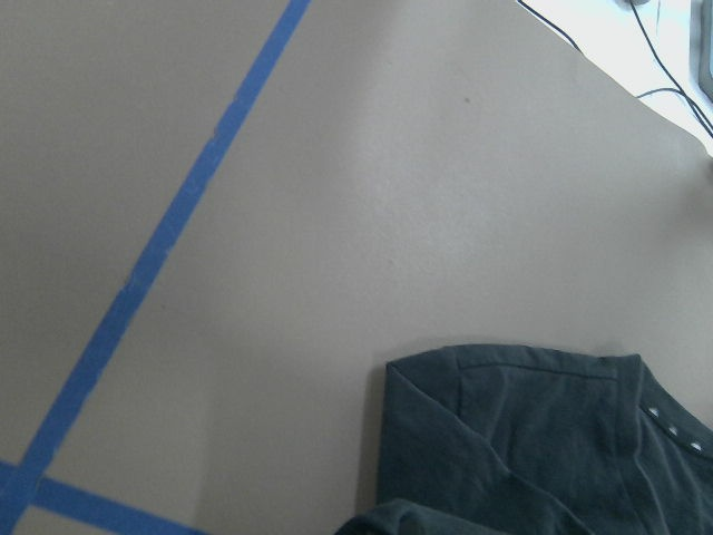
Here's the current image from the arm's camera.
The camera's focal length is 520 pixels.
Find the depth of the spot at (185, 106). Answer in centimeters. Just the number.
24.8
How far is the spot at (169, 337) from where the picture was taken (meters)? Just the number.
0.217
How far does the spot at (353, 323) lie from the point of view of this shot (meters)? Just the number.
0.257
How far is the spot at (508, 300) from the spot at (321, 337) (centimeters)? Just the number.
12.2
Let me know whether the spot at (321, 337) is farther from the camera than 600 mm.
no
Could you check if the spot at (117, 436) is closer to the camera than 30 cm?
yes
